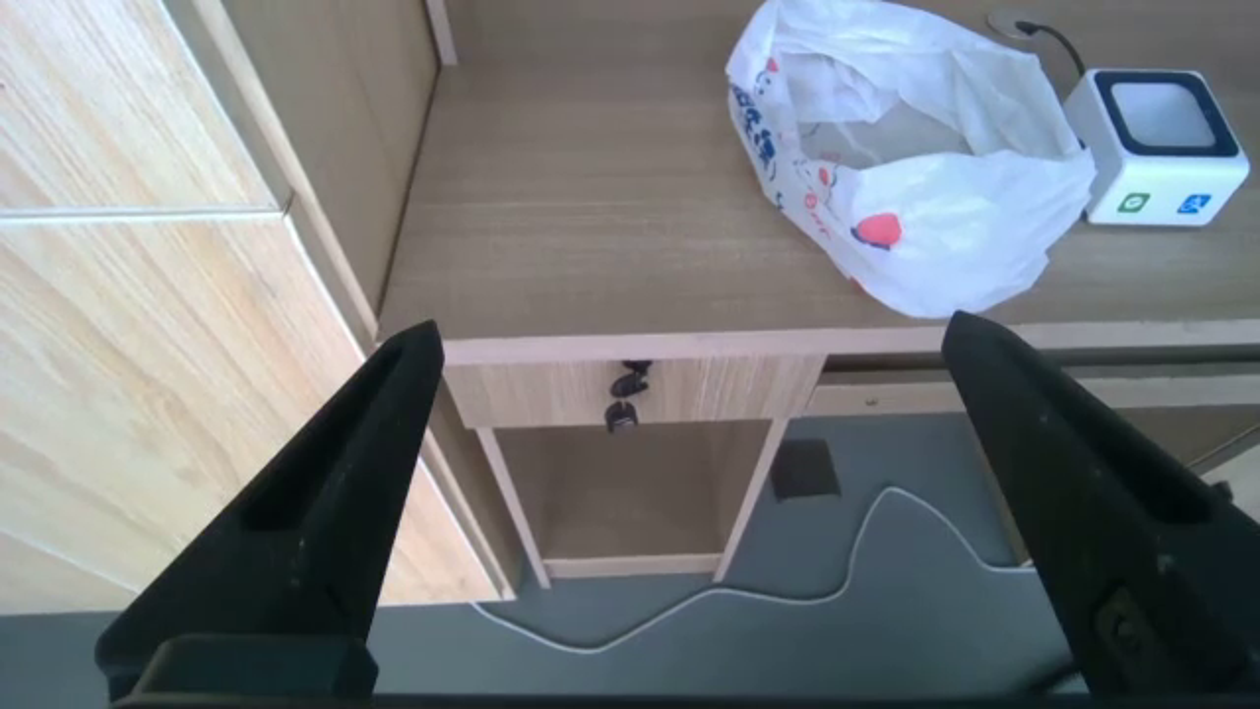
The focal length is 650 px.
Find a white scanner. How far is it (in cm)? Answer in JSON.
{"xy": [1164, 136], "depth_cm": 48.1}
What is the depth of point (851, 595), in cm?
104.4
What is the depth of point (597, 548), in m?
0.929
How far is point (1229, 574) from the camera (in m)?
0.074
